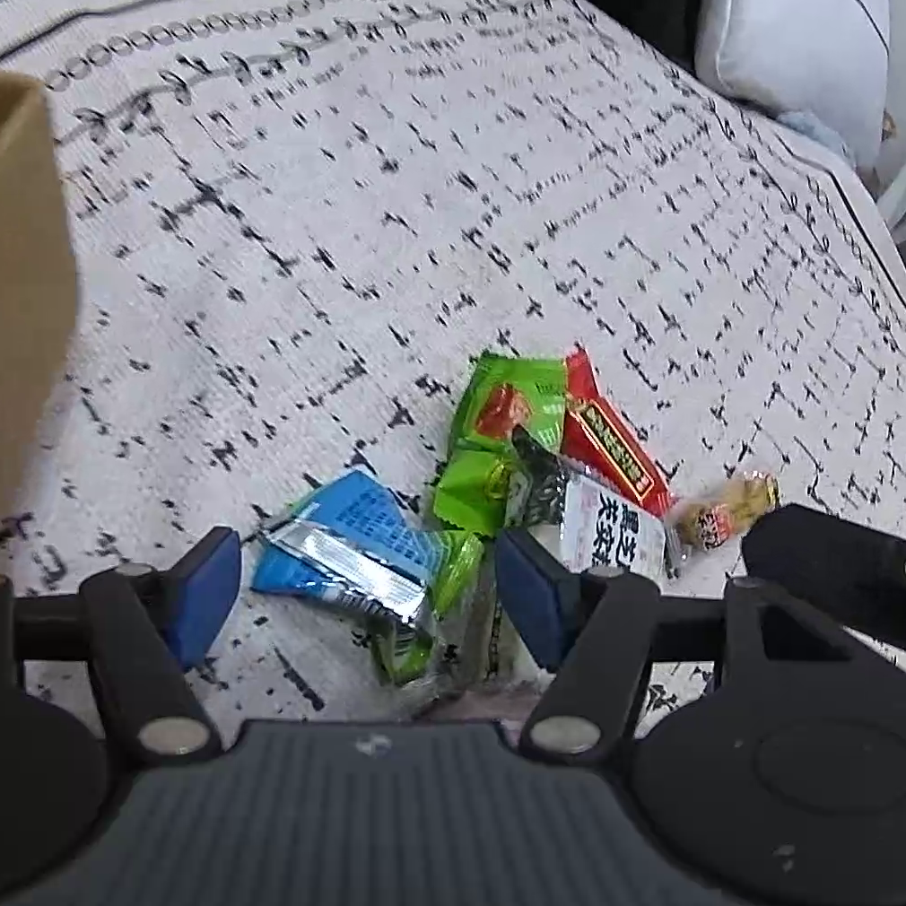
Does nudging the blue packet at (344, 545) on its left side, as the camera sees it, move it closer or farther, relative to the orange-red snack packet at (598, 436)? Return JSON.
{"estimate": "closer"}

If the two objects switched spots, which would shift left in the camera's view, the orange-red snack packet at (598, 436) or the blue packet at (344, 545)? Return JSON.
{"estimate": "the orange-red snack packet"}

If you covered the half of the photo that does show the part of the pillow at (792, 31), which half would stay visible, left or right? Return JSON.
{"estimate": "left"}

